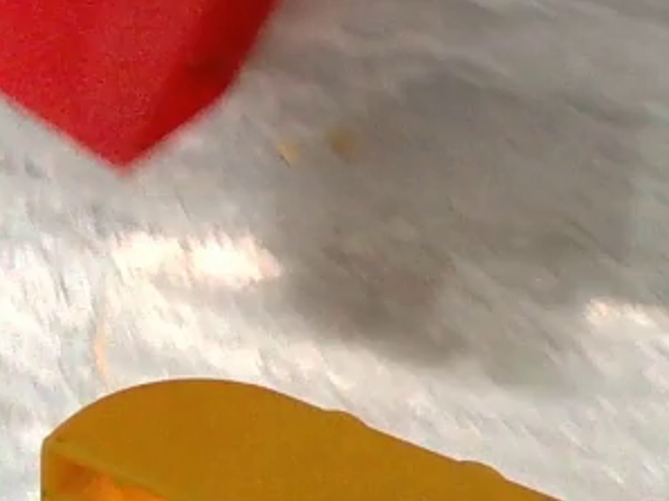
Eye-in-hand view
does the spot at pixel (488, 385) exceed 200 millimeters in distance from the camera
No

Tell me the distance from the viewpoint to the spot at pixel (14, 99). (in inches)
3.7 inches

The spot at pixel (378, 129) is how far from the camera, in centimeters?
11.8 centimeters

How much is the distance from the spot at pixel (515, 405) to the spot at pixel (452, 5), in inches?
2.3 inches

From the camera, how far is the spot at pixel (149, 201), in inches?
5.1 inches

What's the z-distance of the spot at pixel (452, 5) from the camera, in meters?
0.110 meters

